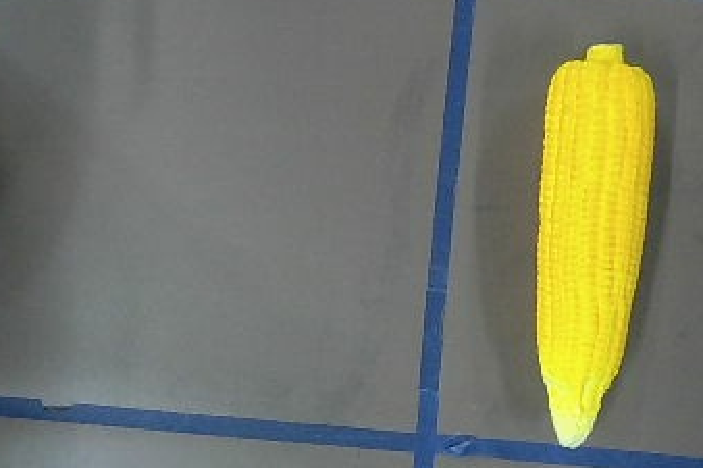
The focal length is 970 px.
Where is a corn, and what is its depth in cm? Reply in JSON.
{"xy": [602, 96], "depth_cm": 43.9}
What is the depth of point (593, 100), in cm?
43.9
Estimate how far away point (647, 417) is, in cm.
48.7
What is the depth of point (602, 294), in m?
0.44
